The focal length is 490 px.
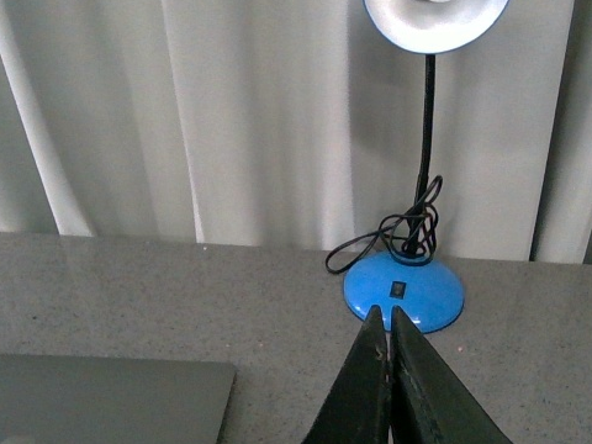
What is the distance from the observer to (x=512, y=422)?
0.416 meters

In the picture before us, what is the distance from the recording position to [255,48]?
1.770 ft

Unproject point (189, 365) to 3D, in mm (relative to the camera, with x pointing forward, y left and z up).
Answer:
(473, 99, -135)

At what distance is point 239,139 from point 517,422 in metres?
0.412

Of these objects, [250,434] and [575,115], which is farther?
[575,115]

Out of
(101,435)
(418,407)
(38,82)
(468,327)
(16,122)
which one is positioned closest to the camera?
(418,407)

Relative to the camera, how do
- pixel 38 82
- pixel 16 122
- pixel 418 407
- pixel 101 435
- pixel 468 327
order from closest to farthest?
pixel 418 407 < pixel 101 435 < pixel 468 327 < pixel 38 82 < pixel 16 122

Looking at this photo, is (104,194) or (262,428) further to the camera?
(104,194)

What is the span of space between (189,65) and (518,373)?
464 mm

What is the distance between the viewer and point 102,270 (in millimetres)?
624

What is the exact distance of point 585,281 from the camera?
22.49 inches

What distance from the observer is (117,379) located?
0.463 meters

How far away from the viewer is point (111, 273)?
621 millimetres

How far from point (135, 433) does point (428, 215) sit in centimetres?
36.8

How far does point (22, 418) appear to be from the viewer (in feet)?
1.421

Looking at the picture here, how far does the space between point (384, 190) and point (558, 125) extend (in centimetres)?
21.4

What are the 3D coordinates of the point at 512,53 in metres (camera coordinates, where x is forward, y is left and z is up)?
(0.485, -0.223, 0.174)

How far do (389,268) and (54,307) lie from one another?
0.377 m

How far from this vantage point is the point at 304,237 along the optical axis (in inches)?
26.43

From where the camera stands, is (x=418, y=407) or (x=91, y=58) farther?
(x=91, y=58)

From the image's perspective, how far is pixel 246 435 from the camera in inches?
16.48

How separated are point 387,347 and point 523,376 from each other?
441mm

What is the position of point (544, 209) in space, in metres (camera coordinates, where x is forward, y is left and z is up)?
(0.588, -0.309, 0.016)
